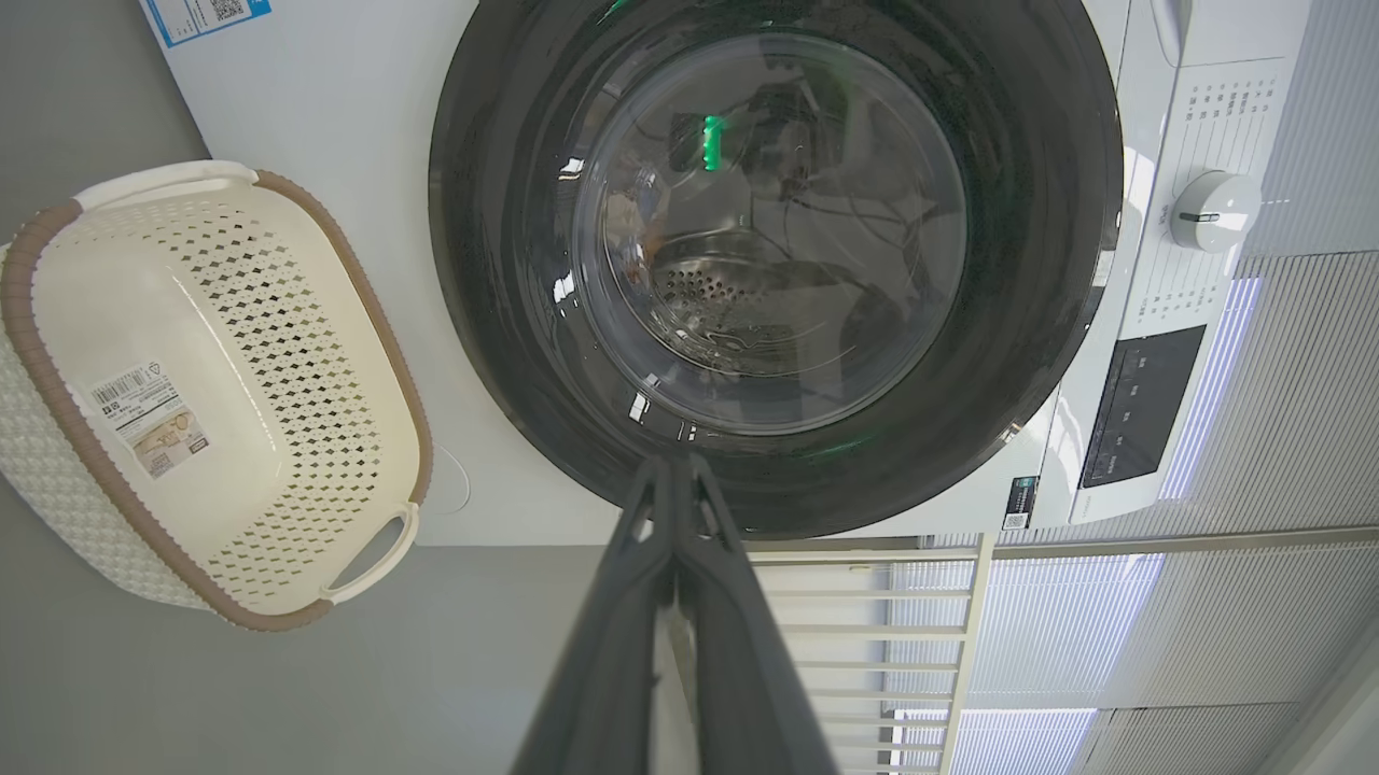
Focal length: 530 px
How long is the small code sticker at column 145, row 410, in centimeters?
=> About 7.4 centimetres
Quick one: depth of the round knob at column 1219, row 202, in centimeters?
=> About 32.2 centimetres
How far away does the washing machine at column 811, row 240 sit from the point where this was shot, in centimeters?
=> About 38.9 centimetres
